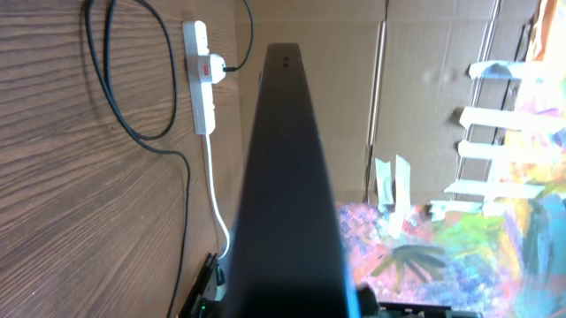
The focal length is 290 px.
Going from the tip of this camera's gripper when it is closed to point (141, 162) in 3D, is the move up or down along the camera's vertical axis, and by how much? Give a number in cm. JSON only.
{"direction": "up", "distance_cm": 3.0}

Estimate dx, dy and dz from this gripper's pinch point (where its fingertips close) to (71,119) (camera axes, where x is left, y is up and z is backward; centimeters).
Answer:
(19.6, 7.1, -16.8)

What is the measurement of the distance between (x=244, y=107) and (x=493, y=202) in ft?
3.076

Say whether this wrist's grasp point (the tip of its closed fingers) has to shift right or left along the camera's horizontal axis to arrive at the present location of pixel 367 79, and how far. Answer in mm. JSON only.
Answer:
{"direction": "right", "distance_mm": 264}

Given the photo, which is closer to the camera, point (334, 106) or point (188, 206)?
point (188, 206)

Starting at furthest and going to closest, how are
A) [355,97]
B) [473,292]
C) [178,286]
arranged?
[473,292]
[355,97]
[178,286]

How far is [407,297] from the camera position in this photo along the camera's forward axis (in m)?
1.175

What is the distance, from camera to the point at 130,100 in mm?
353

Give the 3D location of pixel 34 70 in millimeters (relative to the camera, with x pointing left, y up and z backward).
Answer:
(199, 71, -227)

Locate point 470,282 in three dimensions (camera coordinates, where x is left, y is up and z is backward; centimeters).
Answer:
(-73.6, -48.6, -112.4)

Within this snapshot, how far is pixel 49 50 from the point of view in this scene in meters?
0.239

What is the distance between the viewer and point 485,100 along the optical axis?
2.951ft

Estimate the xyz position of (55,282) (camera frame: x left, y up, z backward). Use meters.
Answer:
(0.200, -0.108, -0.249)

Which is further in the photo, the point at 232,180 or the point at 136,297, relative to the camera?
the point at 232,180

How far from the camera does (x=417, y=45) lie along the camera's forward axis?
2.831 ft

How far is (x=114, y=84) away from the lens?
0.322 m

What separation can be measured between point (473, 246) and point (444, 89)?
0.610m

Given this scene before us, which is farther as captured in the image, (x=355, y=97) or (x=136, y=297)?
(x=355, y=97)

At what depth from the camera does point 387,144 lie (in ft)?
3.160

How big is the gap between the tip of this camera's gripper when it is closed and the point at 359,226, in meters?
1.049

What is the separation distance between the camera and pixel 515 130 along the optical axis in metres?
0.927

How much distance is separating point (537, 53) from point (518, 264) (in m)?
0.766

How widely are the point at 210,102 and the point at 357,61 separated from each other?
1.721ft

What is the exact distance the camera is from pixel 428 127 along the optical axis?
0.935m

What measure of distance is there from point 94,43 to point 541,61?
1141 mm

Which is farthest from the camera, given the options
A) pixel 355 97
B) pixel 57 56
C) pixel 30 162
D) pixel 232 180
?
pixel 355 97

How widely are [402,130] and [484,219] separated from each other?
468 millimetres
